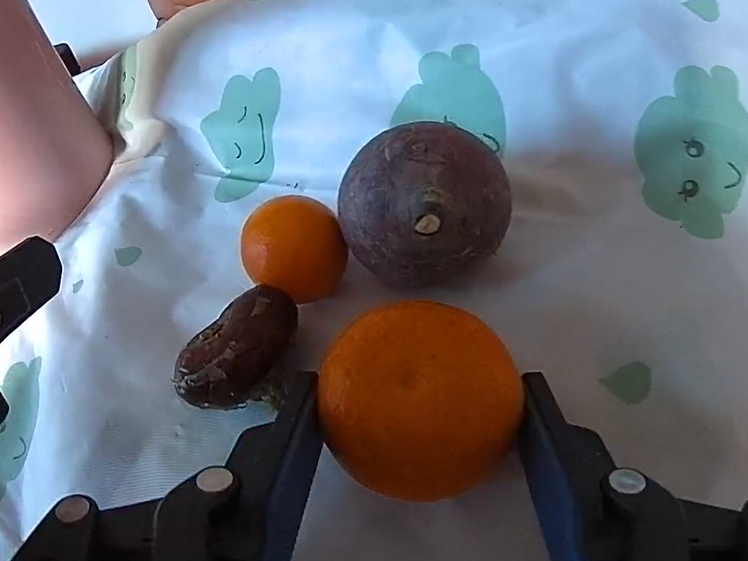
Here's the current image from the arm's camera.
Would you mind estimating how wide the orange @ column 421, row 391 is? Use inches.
1.6 inches
